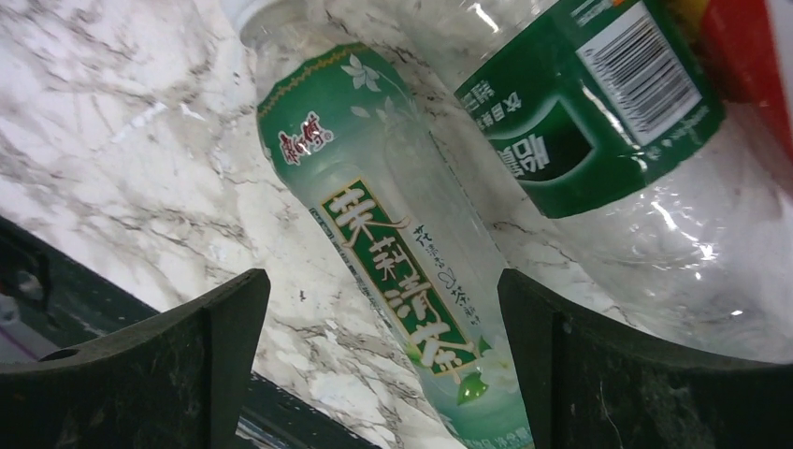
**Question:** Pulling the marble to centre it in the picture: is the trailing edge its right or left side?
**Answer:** left

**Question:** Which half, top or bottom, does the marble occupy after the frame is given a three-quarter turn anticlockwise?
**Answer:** top

